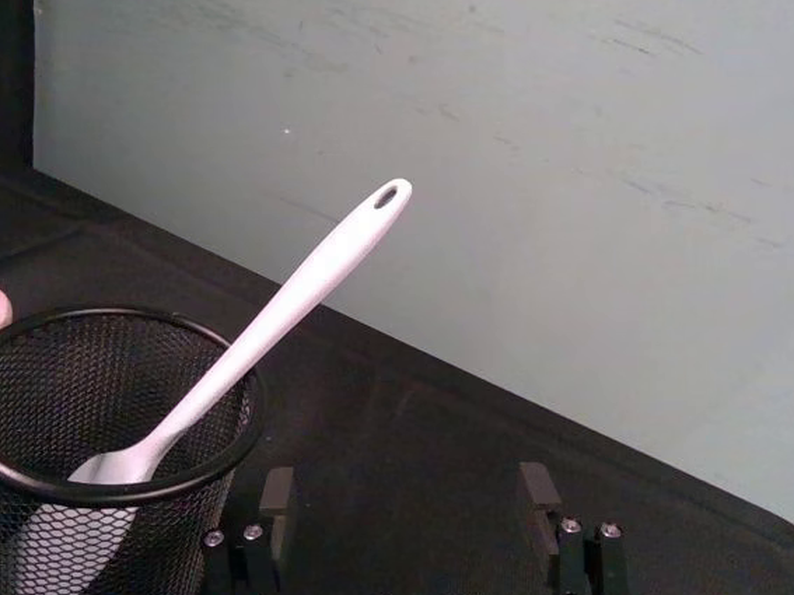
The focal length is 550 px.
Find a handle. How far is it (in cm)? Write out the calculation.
Pixel: (359, 233)
Opposite edges: (156, 448), (407, 181)
Size in pixels = √((407 - 156)² + (448 - 181)²) = 366 px
Actual size ≈ 12.7 cm
Distance from the camera = focal length · actual size / size in pixels = 550 · 12.7 / 366 = 19.1 cm
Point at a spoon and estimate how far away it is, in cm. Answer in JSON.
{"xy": [63, 541], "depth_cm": 14.6}
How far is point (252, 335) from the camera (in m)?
0.186
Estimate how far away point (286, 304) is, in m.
0.186
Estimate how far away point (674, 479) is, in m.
0.387
